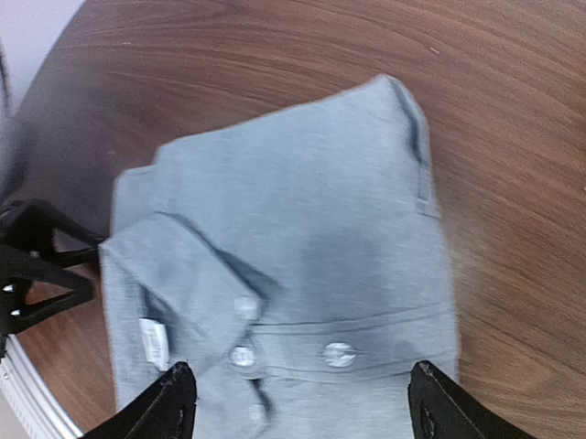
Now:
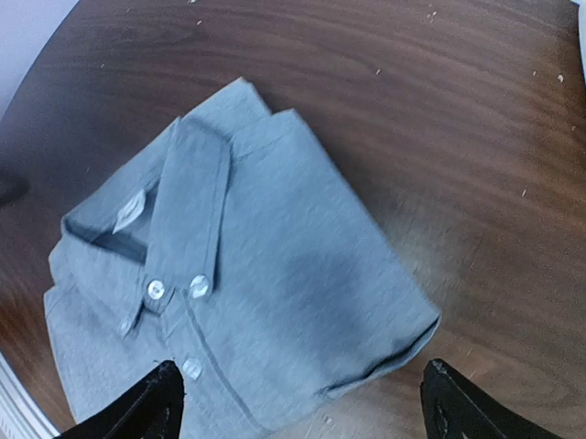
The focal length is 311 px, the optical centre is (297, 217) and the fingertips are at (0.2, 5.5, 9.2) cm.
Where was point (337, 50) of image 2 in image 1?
[389, 26]
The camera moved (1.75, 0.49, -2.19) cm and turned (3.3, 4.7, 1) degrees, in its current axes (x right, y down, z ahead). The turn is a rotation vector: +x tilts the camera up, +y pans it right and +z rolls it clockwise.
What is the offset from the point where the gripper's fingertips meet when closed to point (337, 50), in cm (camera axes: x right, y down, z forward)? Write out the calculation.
Same point in image 1: (389, 26)
Lens distortion: too large to triangulate
Depth ≈ 24.2 cm
Right of the camera ≈ 3.5 cm
Down from the camera ≈ -14.5 cm
From the fingertips = (right, down, depth) - fingertips = (3.5, -14.5, 24.2) - (0.2, 5.5, 9.2) = (3.3, -20.0, 15.0) cm
Between the fingers? no
